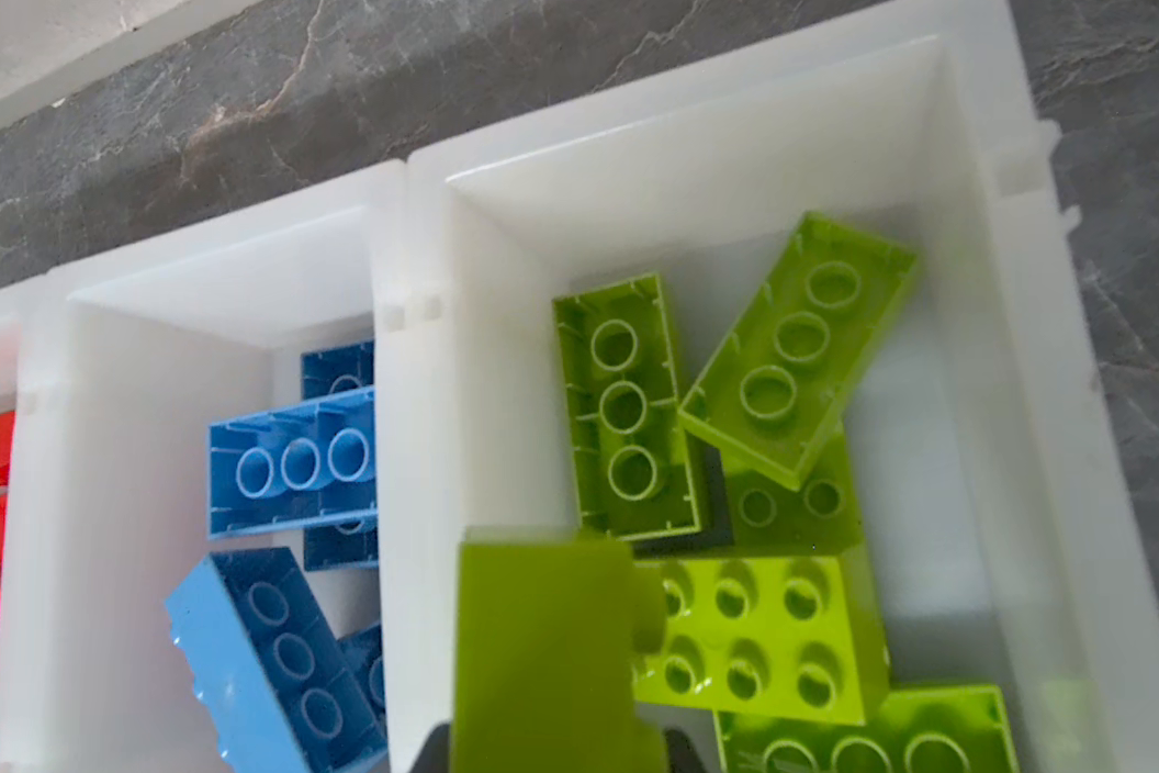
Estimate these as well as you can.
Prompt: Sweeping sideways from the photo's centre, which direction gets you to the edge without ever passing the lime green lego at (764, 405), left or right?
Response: Left

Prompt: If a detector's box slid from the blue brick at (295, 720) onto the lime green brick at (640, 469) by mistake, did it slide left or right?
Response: Right

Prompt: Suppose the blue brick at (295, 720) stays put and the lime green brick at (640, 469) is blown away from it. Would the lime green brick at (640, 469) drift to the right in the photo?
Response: Yes

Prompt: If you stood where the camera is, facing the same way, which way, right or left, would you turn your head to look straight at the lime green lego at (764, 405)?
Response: Right

